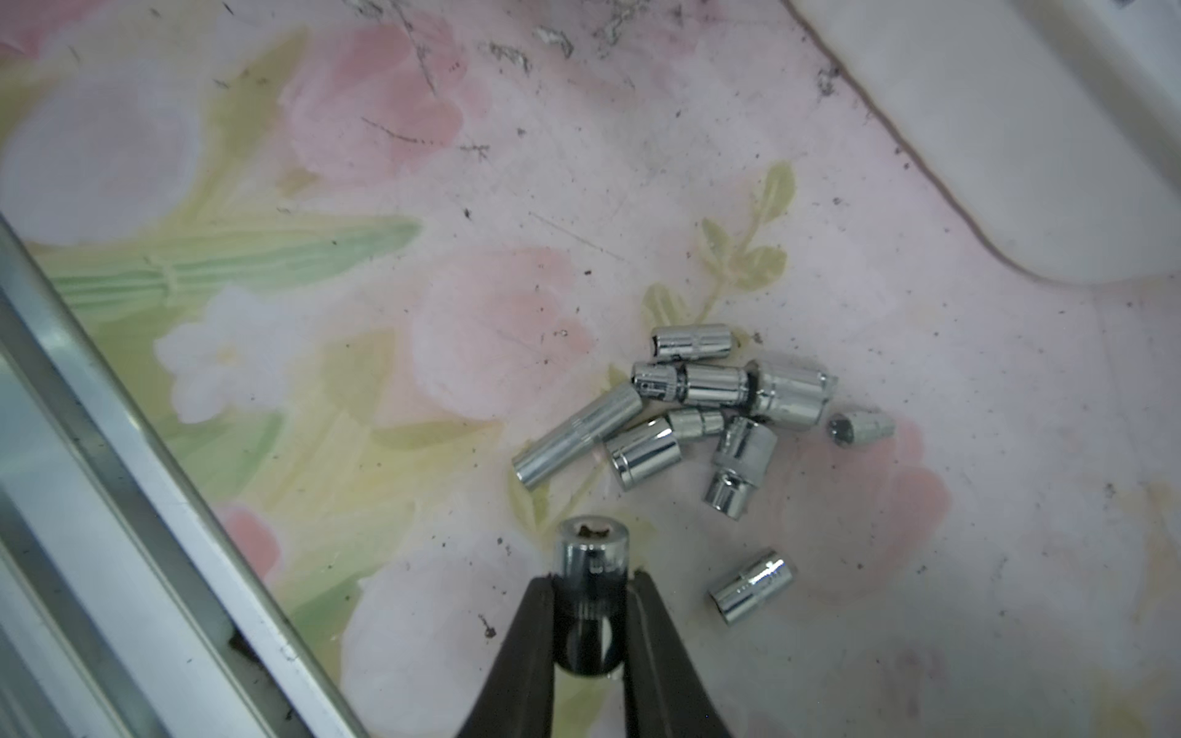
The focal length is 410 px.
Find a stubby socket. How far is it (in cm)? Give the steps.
Pixel: (744, 452)
Edges: (722, 511), (756, 422)
Span in pixels = sqrt((756 - 722)**2 + (511 - 422)**2) = 95 px
Real span ~ 2.9 cm
Distance from the camera = focal length * real span / span in pixels = 410 * 2.9 / 95 = 12.5 cm
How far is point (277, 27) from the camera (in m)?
0.157
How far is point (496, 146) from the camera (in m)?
0.157
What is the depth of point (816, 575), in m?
0.145
